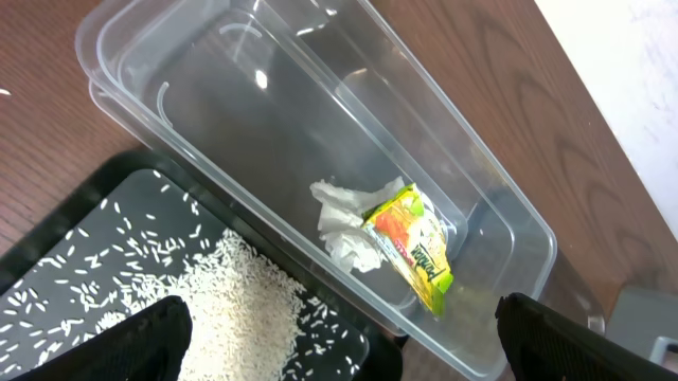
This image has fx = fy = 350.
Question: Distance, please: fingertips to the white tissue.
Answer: ~18 centimetres

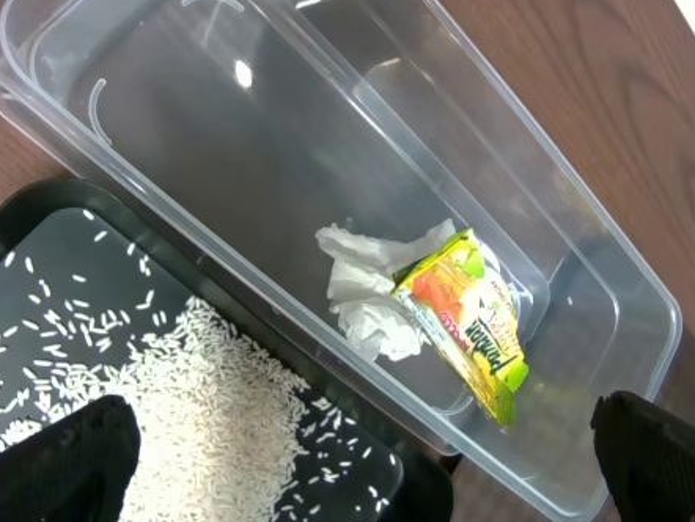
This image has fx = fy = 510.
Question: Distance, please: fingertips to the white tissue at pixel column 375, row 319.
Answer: ~17 centimetres

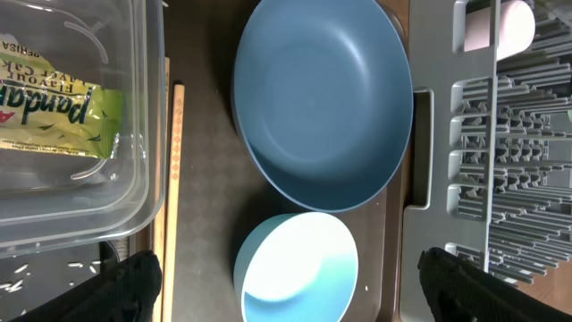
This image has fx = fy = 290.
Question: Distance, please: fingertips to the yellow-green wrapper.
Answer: ~16 centimetres

